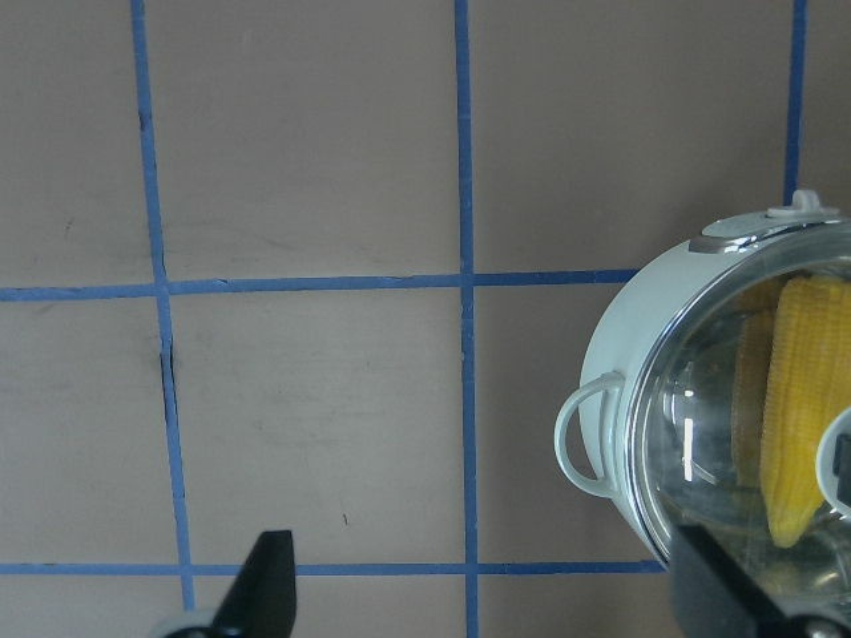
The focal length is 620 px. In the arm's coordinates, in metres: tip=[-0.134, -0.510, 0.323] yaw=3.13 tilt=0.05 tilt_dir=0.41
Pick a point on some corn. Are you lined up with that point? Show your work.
Corn: pixel (807, 392)
Going straight down, the gripper lands at: (465, 342)
Offset right in the image ≈ 0.212 m
Offset up in the image ≈ -0.016 m
Image right, in the arm's axes = (cos(yaw), sin(yaw)) = (cos(3.13), sin(3.13)) = (-1.000, 0.012)
Image up, in the arm's axes = (-sin(yaw), cos(yaw)) = (-0.012, -1.000)
Move = offset right · image right + offset up · image up = 0.212 · (-1.000, 0.012) + (-0.016) · (-0.012, -1.000) = (-0.212, 0.019) m
Goal = tip + move = (-0.134, -0.510) + (-0.212, 0.019) = (-0.346, -0.491) m
Length of the move = √((-0.212)² + 0.019²) = 0.213 m
Lined up (within 0.02 m)? 0.213 ≥ 0.02, so no
